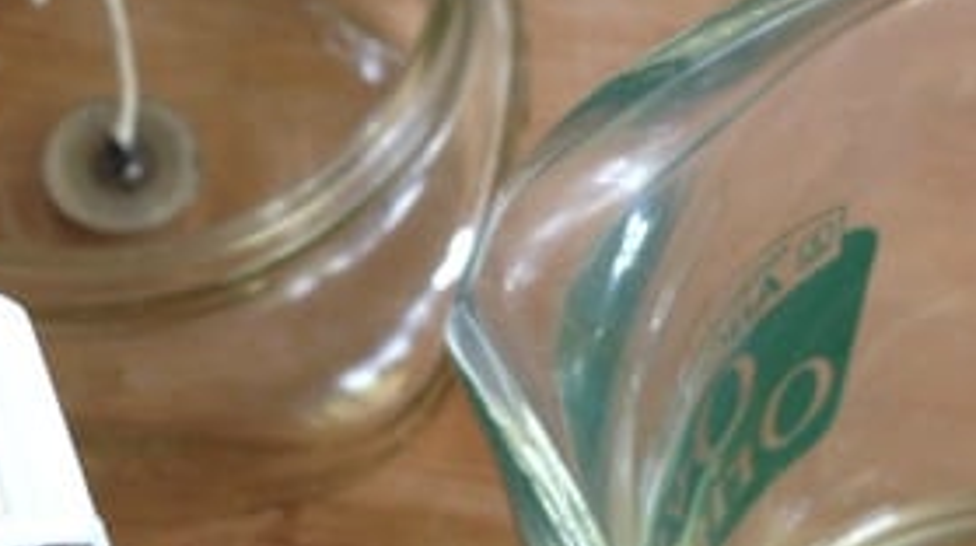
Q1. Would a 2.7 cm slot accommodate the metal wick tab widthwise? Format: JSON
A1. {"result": true}

